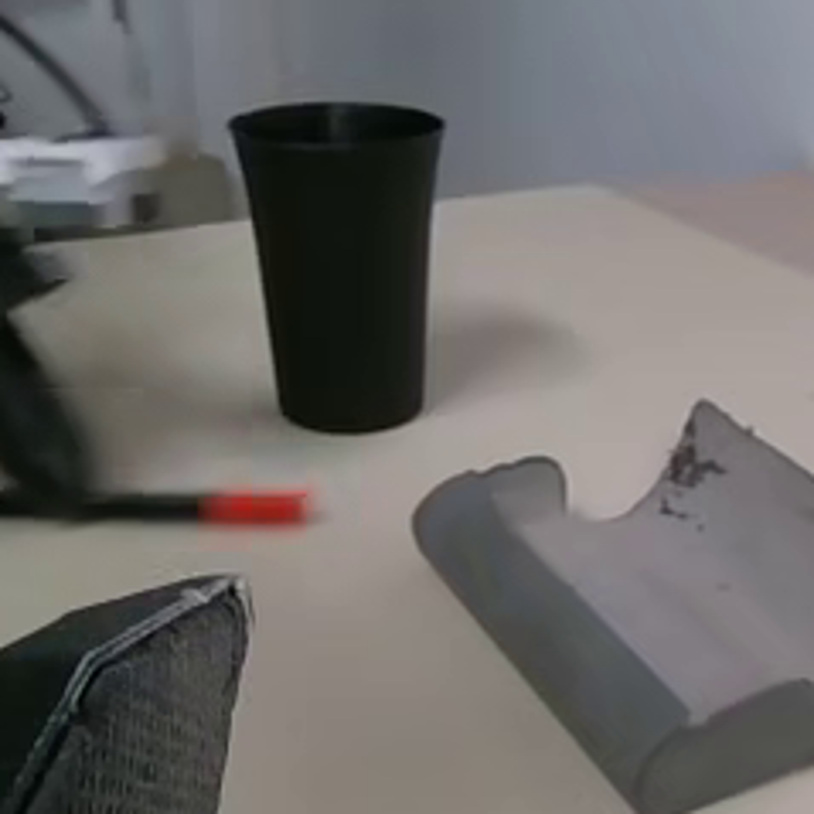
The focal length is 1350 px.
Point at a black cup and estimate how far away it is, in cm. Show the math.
Location: (355, 349)
Endpoints: (338, 103), (338, 430)
Span in the image = 430 - 103 = 327 px
True span: about 12.9 cm
Distance from the camera = focal length * true span / span in the image = 1350 * 12.9 / 327 = 53.3 cm
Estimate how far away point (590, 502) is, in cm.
48.8
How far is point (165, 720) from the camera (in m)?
0.084
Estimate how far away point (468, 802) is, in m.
0.340
